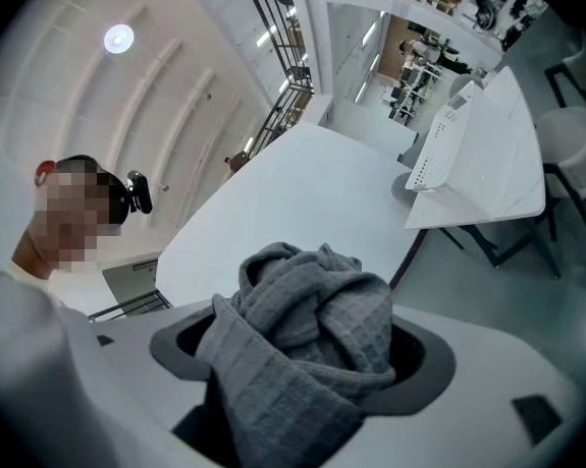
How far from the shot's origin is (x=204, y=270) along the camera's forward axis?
2.078 m

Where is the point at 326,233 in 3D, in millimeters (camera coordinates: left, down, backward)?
(-352, -4, -1590)

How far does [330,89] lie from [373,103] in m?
2.355

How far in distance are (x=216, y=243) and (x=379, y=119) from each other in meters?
5.290

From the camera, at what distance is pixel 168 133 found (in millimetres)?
3193

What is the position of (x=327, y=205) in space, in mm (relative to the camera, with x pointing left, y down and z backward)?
(-366, -307, -1585)

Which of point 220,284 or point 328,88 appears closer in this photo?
point 220,284

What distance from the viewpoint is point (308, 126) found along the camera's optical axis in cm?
173.7

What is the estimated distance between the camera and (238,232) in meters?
1.865

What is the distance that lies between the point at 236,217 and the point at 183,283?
1.629 meters

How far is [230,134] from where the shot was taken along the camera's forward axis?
474.1cm

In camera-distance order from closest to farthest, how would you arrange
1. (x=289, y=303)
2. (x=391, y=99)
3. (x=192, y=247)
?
(x=289, y=303) < (x=192, y=247) < (x=391, y=99)

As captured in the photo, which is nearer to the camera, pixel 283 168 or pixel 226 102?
pixel 283 168

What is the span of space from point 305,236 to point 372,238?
72.2cm

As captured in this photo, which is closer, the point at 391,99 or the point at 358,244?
the point at 358,244

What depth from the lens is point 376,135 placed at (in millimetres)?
3586

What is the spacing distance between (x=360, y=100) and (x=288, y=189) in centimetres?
520.9

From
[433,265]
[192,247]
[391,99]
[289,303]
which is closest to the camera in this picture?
[289,303]

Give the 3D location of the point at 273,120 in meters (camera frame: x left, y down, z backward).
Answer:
(0.539, -3.085, -3.578)

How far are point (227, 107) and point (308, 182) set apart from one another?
5.179 metres

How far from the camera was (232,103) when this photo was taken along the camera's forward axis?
13.757ft

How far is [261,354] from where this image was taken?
59 mm

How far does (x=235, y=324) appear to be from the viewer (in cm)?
7.0
